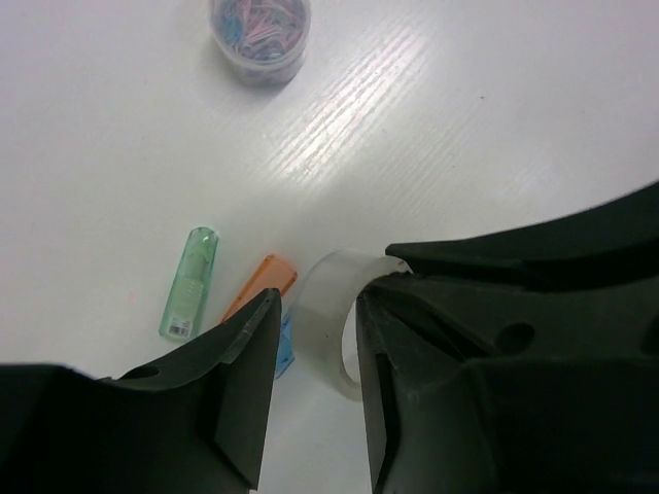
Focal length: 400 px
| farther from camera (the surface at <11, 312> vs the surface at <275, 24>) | The surface at <11, 312> |
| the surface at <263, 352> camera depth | 11 cm |
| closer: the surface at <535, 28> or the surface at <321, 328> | The surface at <321, 328> |
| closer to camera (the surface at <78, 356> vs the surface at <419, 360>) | The surface at <419, 360> |
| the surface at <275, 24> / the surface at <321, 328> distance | 20 cm |
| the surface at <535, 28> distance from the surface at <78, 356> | 42 cm |
